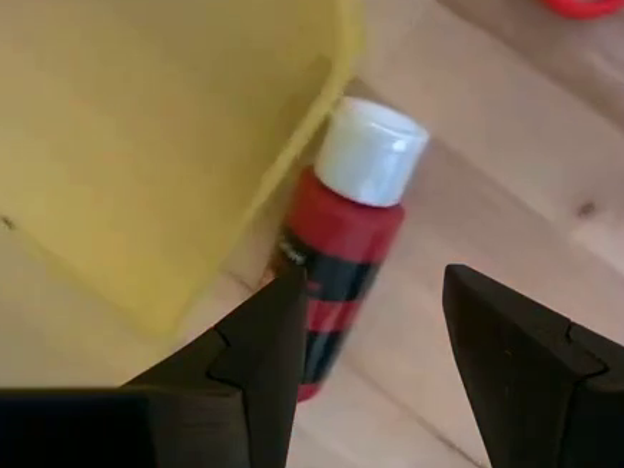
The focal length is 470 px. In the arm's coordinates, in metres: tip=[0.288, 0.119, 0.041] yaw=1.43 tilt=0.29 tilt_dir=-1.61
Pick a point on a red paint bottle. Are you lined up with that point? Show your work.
Red paint bottle: at (345, 216)
Going straight down, the gripper lands at: (417, 211)
Offset right in the image ≈ -0.018 m
Offset up in the image ≈ 0.006 m
Image right, in the arm's axes = (cos(yaw), sin(yaw)) = (cos(1.43), sin(1.43)) = (0.140, 0.990)
Image up, in the arm's axes = (-sin(yaw), cos(yaw)) = (-0.990, 0.140)
Move = offset right · image right + offset up · image up = -0.018 · (0.140, 0.990) + 0.006 · (-0.990, 0.140) = (-0.008, -0.017) m
Target = tip + move = (0.288, 0.119) + (-0.008, -0.017) = (0.280, 0.102) m
Length of the move = √((-0.008)² + (-0.017)²) = 0.019 m
Lined up (within 0.02 m)? 0.019 < 0.02, so yes
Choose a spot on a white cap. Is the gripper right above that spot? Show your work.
White cap: at (374, 145)
Going straight down, the gripper lands at: (417, 211)
Offset right in the image ≈ -0.011 m
Offset up in the image ≈ 0.027 m
Image right, in the arm's axes = (cos(yaw), sin(yaw)) = (cos(1.43), sin(1.43)) = (0.140, 0.990)
Image up, in the arm's axes = (-sin(yaw), cos(yaw)) = (-0.990, 0.140)
Move = offset right · image right + offset up · image up = -0.011 · (0.140, 0.990) + 0.027 · (-0.990, 0.140) = (-0.028, -0.007) m
Target = tip + move = (0.288, 0.119) + (-0.028, -0.007) = (0.260, 0.112) m
Length of the move = √((-0.028)² + (-0.007)²) = 0.029 m
Lined up (within 0.02 m)? 0.029 ≥ 0.02, so no
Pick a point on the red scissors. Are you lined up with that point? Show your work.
Red scissors: at (583, 9)
Going straight down, the gripper lands at: (417, 211)
Offset right in the image ≈ 0.040 m
Offset up in the image ≈ 0.062 m
Image right, in the arm's axes = (cos(yaw), sin(yaw)) = (cos(1.43), sin(1.43)) = (0.140, 0.990)
Image up, in the arm's axes = (-sin(yaw), cos(yaw)) = (-0.990, 0.140)
Move = offset right · image right + offset up · image up = 0.040 · (0.140, 0.990) + 0.062 · (-0.990, 0.140) = (-0.056, 0.048) m
Target = tip + move = (0.288, 0.119) + (-0.056, 0.048) = (0.232, 0.167) m
Length of the move = √((-0.056)² + 0.048²) = 0.074 m
Lined up (within 0.02 m)? 0.074 ≥ 0.02, so no
